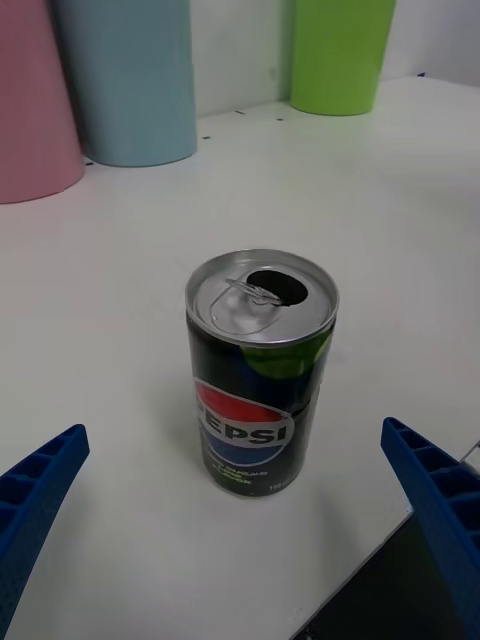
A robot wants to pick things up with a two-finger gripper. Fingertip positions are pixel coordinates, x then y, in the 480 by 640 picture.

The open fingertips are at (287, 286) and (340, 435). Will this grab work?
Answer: Yes

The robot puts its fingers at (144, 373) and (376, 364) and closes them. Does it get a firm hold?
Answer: Yes

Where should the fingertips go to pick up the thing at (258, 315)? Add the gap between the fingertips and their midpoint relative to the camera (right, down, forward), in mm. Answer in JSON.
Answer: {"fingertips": [[163, 345], [356, 356]], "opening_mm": 75, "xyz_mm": [8, 11, 153]}

